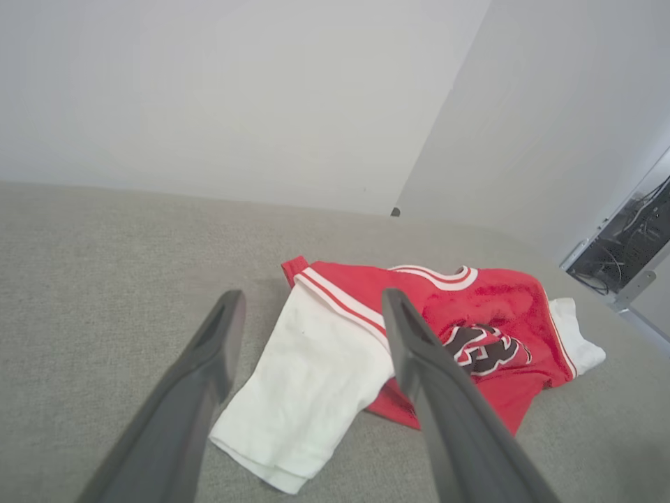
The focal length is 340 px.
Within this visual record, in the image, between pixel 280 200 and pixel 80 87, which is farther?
pixel 280 200

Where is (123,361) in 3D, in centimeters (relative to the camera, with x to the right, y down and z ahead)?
(-14.0, 7.3, 21.8)

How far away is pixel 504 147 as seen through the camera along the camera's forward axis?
0.896 m

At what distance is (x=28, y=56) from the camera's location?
40.8cm

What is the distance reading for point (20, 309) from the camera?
22.2 cm

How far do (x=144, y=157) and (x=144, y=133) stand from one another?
4.2 centimetres

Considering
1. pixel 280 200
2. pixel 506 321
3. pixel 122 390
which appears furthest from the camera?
pixel 280 200

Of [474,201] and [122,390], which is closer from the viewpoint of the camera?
[122,390]

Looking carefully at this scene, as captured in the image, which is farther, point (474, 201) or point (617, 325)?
point (474, 201)

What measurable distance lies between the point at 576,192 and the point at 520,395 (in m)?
1.124

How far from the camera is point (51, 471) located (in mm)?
163

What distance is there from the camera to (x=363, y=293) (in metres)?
0.258

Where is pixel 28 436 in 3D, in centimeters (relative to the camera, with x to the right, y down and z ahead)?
(-16.5, 10.0, 17.0)

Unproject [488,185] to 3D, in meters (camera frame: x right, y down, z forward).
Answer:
(0.424, -0.184, 0.963)

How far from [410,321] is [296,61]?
0.578 metres

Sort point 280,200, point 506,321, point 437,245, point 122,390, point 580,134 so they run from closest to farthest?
point 122,390 → point 506,321 → point 437,245 → point 280,200 → point 580,134

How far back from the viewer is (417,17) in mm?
590

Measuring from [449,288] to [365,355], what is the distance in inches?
5.51

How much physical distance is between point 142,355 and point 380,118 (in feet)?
2.016

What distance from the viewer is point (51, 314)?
227mm

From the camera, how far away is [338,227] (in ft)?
1.570

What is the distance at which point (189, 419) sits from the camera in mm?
66

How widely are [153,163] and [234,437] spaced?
0.513 m
